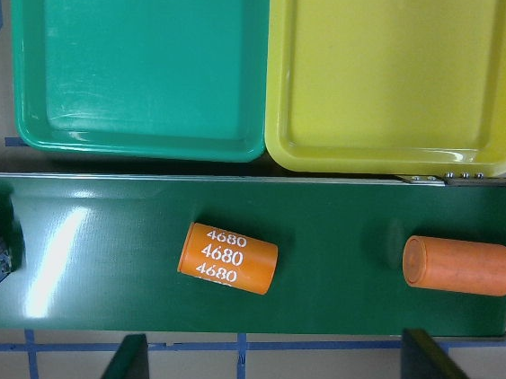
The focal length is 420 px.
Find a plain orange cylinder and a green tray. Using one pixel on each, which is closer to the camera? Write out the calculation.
Plain orange cylinder: pixel (441, 264), depth ~ 36.2 cm
Green tray: pixel (137, 65), depth ~ 42.2 cm
Depths: 36.2 < 42.2
Answer: plain orange cylinder
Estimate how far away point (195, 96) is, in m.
0.43
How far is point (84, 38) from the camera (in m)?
0.42
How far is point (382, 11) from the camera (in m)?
0.41
